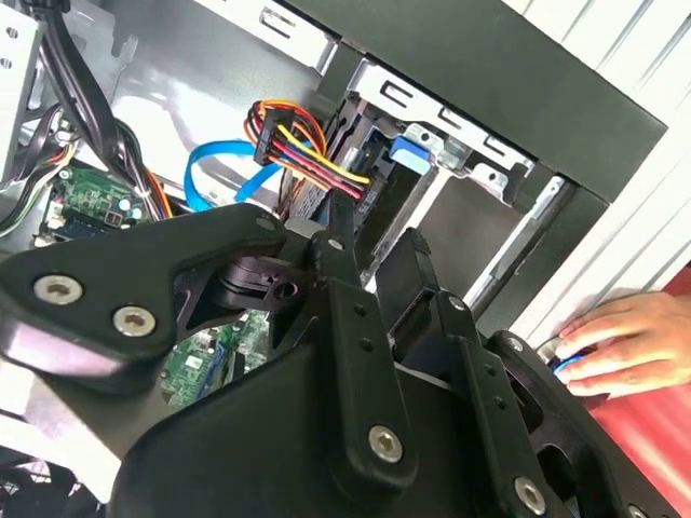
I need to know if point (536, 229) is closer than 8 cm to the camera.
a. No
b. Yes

a

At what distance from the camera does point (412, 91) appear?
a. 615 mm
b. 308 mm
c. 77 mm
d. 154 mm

d

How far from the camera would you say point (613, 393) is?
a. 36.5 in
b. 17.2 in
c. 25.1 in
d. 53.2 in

b

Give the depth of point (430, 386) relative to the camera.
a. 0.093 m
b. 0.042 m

a

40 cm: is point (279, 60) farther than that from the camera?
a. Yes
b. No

b

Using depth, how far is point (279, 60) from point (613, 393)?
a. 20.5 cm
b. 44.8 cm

b

